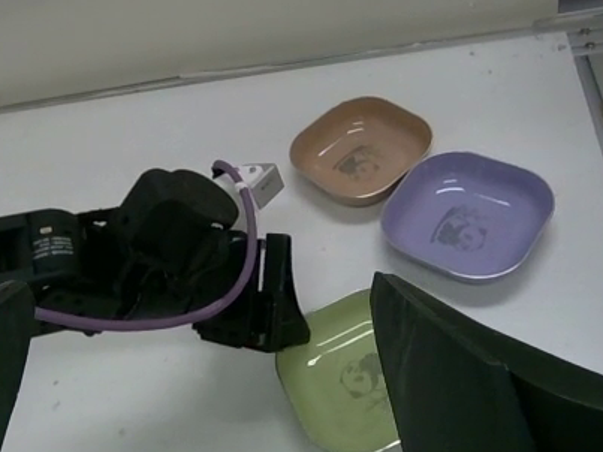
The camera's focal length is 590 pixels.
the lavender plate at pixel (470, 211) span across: 14.1 centimetres
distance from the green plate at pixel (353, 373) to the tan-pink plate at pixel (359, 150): 28.5 centimetres
